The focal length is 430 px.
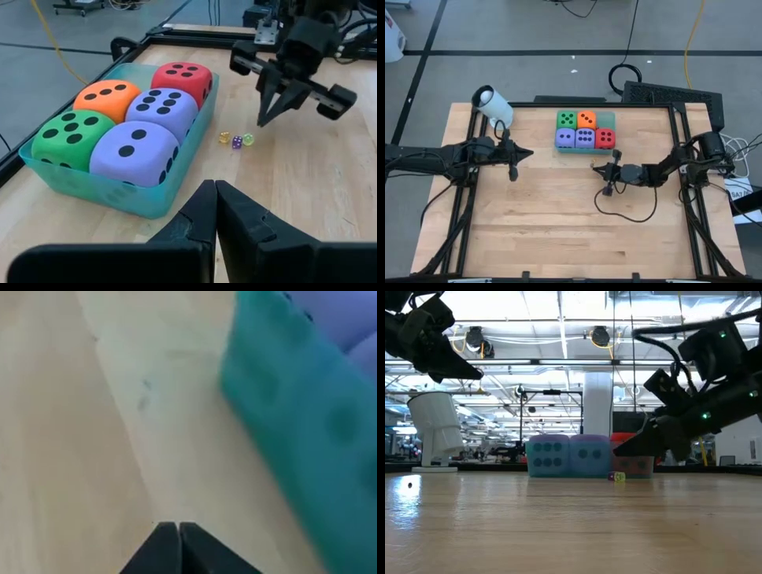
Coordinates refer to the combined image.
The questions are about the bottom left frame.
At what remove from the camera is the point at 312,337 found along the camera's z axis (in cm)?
19.8

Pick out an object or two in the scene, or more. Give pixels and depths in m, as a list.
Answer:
- tray wall [332,478]: 0.185 m

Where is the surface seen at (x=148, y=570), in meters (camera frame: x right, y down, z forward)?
(-0.007, 0.025, 0.075)

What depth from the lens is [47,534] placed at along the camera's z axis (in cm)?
14.9

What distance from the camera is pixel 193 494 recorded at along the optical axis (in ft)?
0.621

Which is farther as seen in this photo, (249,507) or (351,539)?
(249,507)

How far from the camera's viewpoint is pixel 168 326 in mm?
312

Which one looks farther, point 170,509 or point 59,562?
point 170,509

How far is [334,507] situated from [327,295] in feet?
0.312

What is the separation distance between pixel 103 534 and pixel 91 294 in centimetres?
21.4

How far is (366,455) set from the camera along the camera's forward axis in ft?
0.564

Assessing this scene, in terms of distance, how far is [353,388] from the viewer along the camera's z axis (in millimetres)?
180

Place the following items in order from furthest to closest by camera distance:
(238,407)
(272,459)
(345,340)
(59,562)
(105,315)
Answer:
(105,315), (238,407), (272,459), (345,340), (59,562)

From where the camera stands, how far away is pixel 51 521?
0.154m

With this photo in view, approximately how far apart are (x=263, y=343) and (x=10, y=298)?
16.6cm

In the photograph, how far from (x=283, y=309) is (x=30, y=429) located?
0.130 meters

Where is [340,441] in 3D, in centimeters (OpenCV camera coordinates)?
(6.1, 0.4, 18.4)

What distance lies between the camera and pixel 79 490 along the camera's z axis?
0.170 meters
